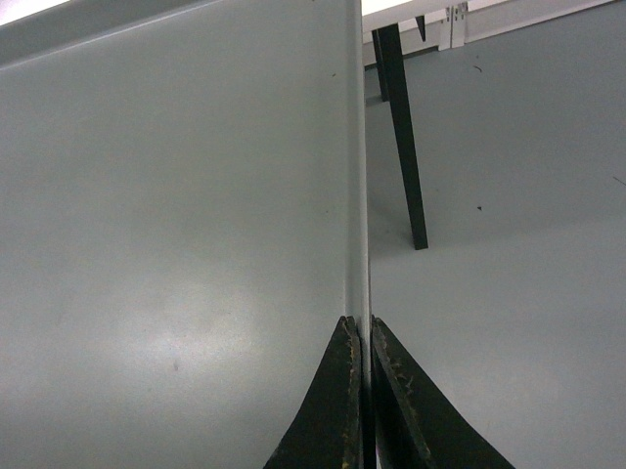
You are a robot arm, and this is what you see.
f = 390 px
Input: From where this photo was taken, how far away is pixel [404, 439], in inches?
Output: ~2.6 in
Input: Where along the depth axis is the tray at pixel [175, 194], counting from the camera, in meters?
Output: ~0.144 m
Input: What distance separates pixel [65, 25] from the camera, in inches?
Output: ~8.2 in
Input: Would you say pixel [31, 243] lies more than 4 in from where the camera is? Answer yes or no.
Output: yes
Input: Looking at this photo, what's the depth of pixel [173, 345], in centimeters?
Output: ~12.0 cm
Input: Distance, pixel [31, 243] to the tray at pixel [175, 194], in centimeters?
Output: ~6.8 cm
